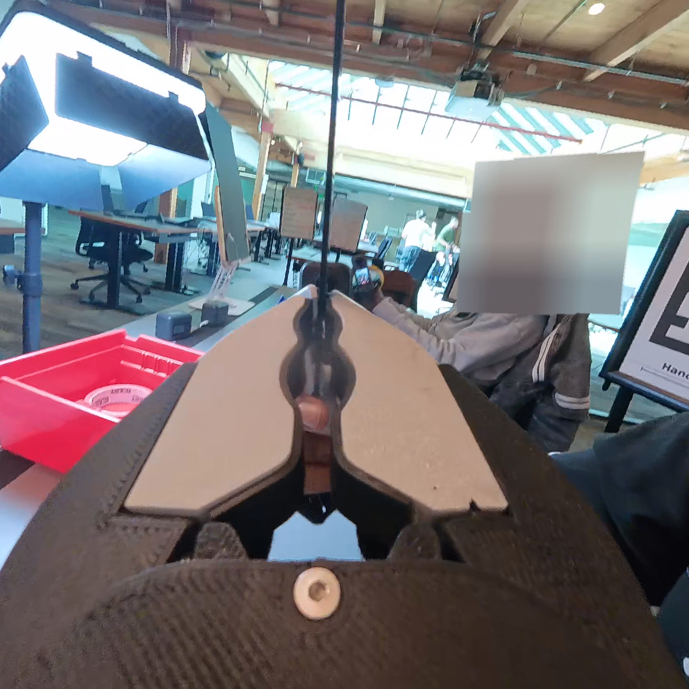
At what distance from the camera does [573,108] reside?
175.09 inches

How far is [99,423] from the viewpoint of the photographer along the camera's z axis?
0.378m

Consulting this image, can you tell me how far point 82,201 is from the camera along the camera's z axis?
2.003ft

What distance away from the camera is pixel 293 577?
0.053 meters

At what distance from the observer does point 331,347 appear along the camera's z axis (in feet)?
0.401

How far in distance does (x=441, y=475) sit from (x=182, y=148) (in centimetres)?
51.4

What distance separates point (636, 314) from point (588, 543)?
0.824 meters

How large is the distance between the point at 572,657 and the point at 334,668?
0.027m

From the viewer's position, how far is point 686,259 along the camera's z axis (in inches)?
26.32

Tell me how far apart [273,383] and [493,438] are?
1.86 inches

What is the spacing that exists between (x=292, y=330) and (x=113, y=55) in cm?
47.4

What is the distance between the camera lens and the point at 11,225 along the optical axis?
170.2 centimetres

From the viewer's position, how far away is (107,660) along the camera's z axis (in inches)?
1.73

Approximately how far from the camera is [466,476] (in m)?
0.072

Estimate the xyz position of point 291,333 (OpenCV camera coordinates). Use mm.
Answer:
(-15, -3, 105)

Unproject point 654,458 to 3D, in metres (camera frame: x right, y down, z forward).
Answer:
(0.277, 0.101, 0.379)

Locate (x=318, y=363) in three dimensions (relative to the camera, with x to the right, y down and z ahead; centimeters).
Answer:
(-1.3, 0.8, 17.1)
